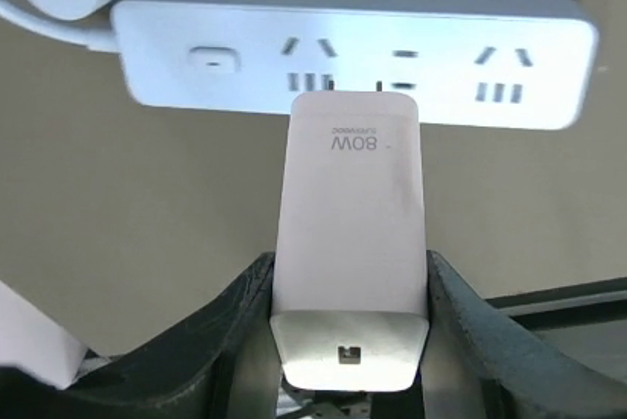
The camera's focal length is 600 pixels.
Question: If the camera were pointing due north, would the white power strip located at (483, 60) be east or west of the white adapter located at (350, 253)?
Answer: east

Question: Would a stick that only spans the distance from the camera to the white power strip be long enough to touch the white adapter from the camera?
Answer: yes

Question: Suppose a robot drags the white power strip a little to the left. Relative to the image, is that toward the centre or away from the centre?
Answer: toward the centre

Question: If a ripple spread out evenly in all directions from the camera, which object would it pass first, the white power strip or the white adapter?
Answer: the white adapter

